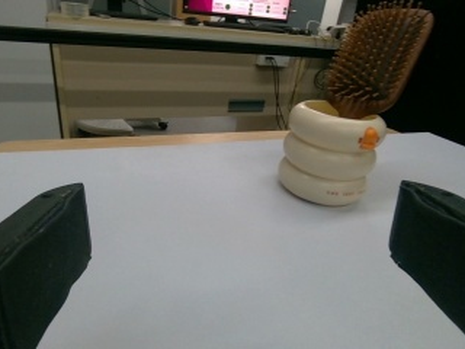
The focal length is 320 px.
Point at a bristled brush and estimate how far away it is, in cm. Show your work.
Location: (387, 32)
Edges: (342, 42), (409, 73)
Apparent size = √((409 - 342)² + (73 - 42)²) = 74 px
Physical size ≈ 8.1 cm
Depth = focal length · physical size / apparent size = 320 · 8.1 / 74 = 35.0 cm
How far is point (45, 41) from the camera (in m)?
0.945
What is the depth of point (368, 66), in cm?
33.5
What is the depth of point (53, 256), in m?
0.071
